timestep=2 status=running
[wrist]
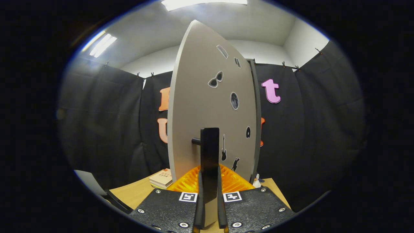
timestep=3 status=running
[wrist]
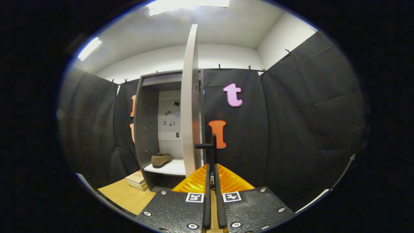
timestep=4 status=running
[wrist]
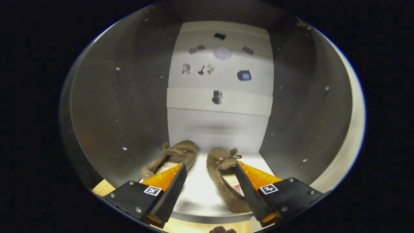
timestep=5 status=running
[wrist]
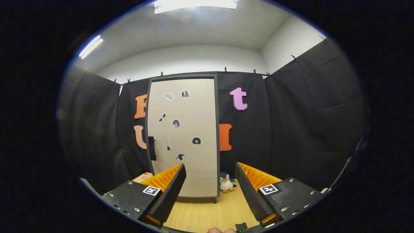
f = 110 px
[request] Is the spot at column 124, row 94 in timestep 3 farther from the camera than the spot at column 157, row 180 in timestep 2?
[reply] Yep
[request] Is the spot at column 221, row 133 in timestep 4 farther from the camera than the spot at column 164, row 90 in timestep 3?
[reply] Nope
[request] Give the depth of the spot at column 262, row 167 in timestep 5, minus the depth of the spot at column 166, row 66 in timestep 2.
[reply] -59.2 cm
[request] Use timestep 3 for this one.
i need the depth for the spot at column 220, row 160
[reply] 93.6 cm
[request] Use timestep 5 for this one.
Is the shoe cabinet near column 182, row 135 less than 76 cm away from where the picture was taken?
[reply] Yep
